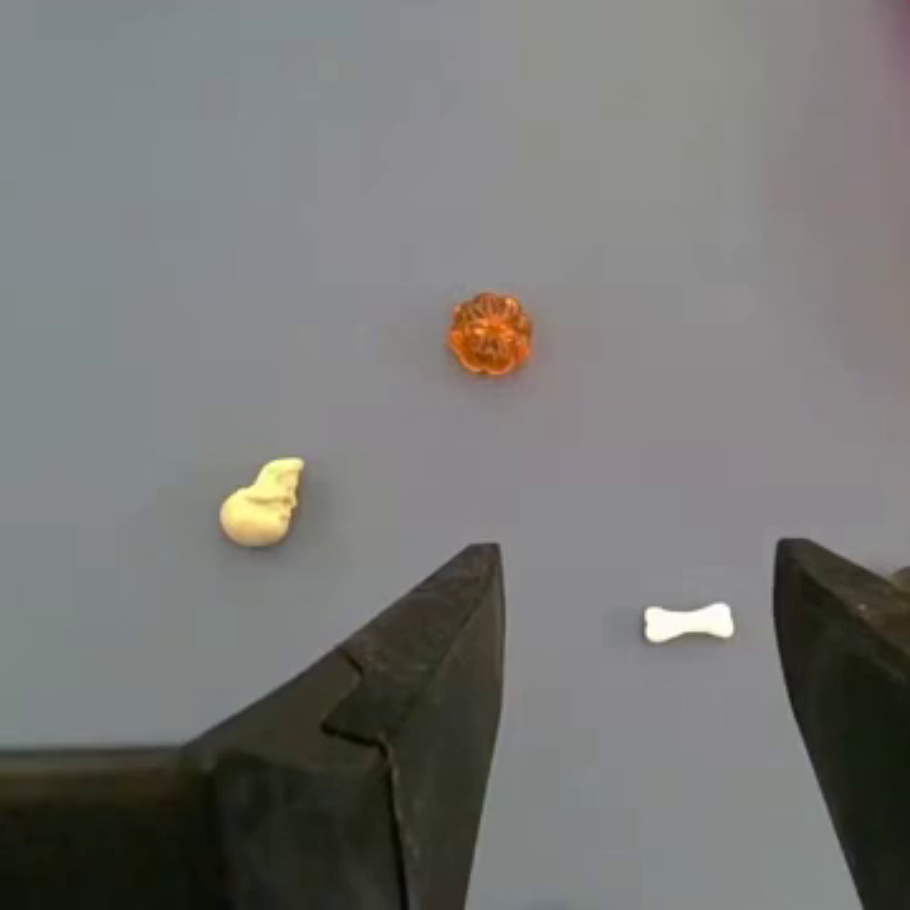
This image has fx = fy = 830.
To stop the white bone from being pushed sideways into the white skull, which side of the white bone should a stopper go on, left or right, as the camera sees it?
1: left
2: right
1
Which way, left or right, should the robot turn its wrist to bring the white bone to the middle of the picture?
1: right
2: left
1
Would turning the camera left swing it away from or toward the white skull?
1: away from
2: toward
2
